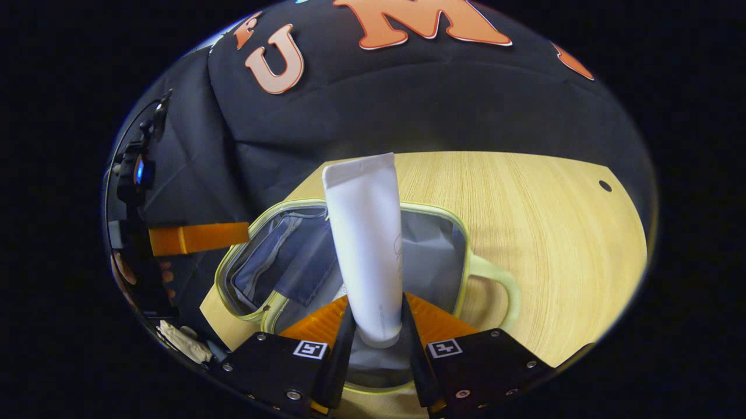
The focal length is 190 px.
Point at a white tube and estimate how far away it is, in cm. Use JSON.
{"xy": [366, 239], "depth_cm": 8.7}
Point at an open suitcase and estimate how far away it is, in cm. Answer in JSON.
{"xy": [463, 233], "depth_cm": 21.1}
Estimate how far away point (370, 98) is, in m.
0.41
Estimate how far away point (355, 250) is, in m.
0.09
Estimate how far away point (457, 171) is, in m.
0.42
